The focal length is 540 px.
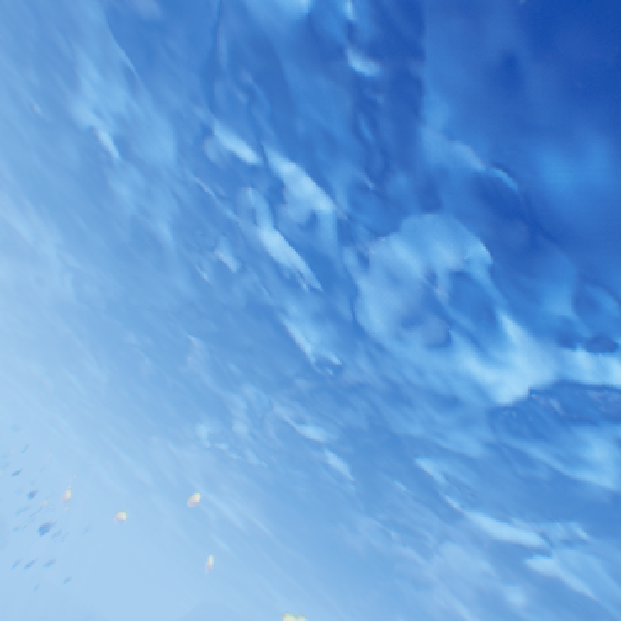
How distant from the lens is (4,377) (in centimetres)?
5171

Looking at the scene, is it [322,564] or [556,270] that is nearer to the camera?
[556,270]

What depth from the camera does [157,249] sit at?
742 inches

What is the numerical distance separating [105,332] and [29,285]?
5.96m

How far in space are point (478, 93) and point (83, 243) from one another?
18.2 metres

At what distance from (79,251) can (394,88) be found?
1762 centimetres

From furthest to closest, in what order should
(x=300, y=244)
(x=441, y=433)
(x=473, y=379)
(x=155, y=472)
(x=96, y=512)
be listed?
(x=96, y=512)
(x=155, y=472)
(x=441, y=433)
(x=300, y=244)
(x=473, y=379)

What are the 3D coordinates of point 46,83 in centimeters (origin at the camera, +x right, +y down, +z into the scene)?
(-775, -685, 1648)

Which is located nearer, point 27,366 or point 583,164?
point 583,164

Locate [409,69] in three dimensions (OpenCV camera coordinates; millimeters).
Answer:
(1732, -4184, 8771)

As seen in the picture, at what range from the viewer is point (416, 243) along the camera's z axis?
37.0ft

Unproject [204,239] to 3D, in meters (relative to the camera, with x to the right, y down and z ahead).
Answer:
(-3.08, -2.21, 16.55)

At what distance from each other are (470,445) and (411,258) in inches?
241

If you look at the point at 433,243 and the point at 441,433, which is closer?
the point at 433,243

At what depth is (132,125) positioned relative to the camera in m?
15.1

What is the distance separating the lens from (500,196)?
923 centimetres

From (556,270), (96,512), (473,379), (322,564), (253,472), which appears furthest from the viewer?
(96,512)

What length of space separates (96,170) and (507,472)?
50.6 feet

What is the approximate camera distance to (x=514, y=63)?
24.9 ft

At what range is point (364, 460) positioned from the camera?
63.2 feet

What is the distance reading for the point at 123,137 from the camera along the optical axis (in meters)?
15.7

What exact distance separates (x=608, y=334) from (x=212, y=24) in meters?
10.1

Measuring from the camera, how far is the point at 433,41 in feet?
26.8
